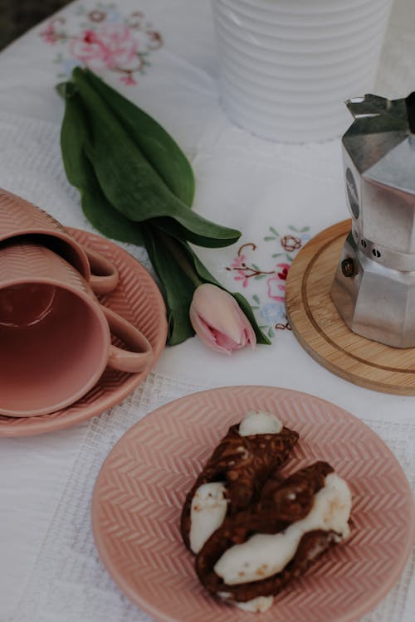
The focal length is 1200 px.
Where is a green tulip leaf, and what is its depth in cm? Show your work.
Location: (138, 176)
Edge pixels: (73, 73), (207, 245)
Apparent span = √((207 - 73)² + (245 - 73)²) = 218 px
True span ≈ 14.6 cm
Depth = focal length · true span / apparent span = 1200 · 14.6 / 218 = 80.4 cm
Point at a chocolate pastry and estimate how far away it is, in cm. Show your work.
Location: (275, 520)
Edge pixels: (207, 588), (344, 482)
Apparent span = √((344 - 207)² + (588 - 482)²) = 173 px
True span ≈ 8.5 cm
Depth = focal length · true span / apparent span = 1200 · 8.5 / 173 = 59.0 cm
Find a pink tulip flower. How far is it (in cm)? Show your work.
Location: (220, 320)
Edge pixels: (196, 289), (241, 347)
Apparent span = √((241 - 196)² + (347 - 289)²) = 73 px
True span ≈ 4.4 cm
Depth = focal length · true span / apparent span = 1200 · 4.4 / 73 = 72.3 cm
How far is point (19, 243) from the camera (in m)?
0.659
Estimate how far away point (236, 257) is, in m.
0.795
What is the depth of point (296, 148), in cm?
86.8
